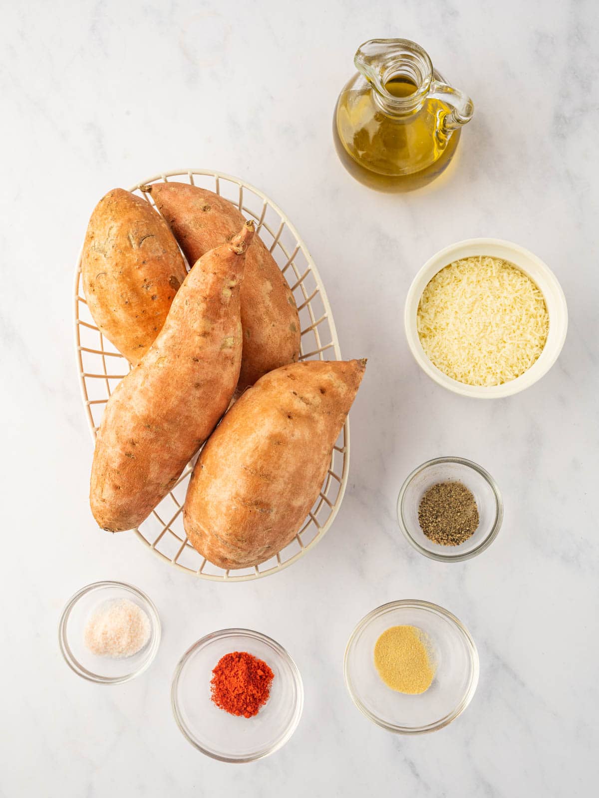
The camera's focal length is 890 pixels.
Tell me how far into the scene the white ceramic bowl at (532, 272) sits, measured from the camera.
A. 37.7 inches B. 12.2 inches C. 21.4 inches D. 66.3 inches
C
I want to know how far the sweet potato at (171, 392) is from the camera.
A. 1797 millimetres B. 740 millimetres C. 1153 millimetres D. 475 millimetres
D
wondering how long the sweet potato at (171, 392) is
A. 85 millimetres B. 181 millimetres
B
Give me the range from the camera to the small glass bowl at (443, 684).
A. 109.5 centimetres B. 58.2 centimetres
B
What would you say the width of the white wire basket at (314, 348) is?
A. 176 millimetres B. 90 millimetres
A
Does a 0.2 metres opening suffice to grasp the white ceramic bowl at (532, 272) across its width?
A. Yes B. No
A
